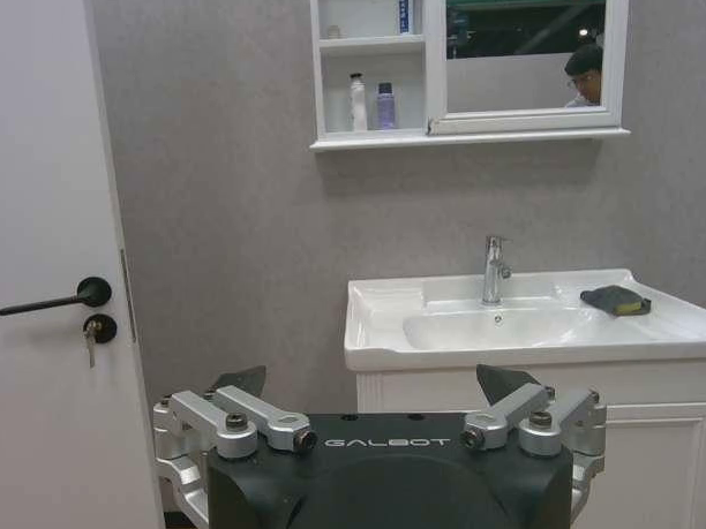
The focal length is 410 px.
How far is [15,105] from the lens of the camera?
24.35 inches

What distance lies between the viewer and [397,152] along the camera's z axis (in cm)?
110.0

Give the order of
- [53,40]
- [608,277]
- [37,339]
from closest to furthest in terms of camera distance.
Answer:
[53,40] → [37,339] → [608,277]

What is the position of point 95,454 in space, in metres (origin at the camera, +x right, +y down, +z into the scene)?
(-0.499, 0.368, 0.746)

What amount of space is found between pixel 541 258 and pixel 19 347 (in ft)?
4.113

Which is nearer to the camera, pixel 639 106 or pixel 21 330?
pixel 21 330

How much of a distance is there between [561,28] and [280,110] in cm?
72.7

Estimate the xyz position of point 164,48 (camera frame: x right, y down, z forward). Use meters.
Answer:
(-0.498, -0.570, 1.027)

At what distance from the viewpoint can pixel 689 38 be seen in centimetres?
106.5

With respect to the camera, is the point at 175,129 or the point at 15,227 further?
the point at 175,129

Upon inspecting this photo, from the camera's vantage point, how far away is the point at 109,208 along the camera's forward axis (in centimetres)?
66.6

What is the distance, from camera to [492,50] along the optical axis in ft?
3.275

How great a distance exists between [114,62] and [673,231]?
63.57 inches

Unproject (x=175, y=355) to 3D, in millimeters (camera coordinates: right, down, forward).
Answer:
(-538, 276, 1191)

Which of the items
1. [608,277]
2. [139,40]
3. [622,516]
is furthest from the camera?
[608,277]

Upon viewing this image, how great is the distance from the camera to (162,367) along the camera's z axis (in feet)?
3.928

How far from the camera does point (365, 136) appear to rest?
39.66 inches

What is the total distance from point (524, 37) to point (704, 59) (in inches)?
19.57

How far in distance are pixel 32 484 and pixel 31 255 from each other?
45.6 cm

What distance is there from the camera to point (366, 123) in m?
1.030

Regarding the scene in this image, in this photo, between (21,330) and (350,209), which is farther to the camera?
(350,209)

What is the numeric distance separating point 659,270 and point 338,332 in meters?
0.952

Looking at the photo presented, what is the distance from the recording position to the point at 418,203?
1.129 meters
